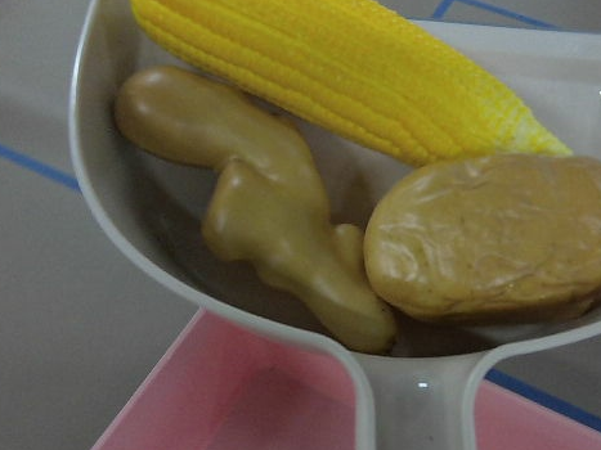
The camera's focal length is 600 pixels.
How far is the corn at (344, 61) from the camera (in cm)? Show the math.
Actual span ≈ 4.3 cm
Edge pixels: (314, 124), (374, 1)
Apparent span = √((374 - 314)² + (124 - 1)²) = 137 px
Depth = focal length × actual span / apparent span = 600 × 4.3 / 137 = 18.8 cm
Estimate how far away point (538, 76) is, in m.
0.240
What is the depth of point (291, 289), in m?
0.186
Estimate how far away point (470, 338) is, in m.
0.190
